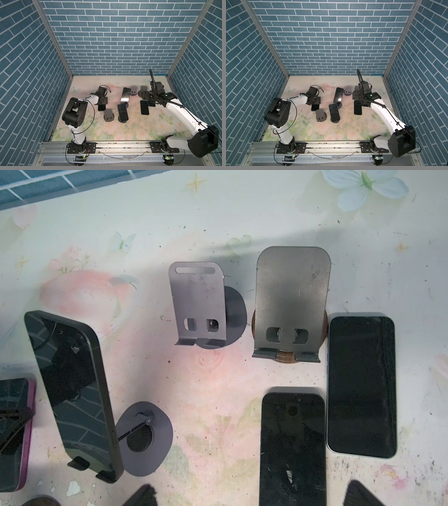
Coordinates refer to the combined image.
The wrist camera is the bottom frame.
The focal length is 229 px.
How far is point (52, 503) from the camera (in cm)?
30.1
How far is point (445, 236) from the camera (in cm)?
28.2
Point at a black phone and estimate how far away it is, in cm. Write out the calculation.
Position in the image: (292, 468)
Opposite edges: (259, 469), (326, 469)
Apparent span = 326 - 259 = 67 px
Real span ≈ 7.2 cm
Distance = focal length * real span / apparent span = 229 * 7.2 / 67 = 24.6 cm
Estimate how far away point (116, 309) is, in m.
0.348
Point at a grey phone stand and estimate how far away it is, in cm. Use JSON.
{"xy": [144, 437], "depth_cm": 29.1}
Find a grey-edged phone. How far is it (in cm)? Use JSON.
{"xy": [361, 384], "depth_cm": 25.8}
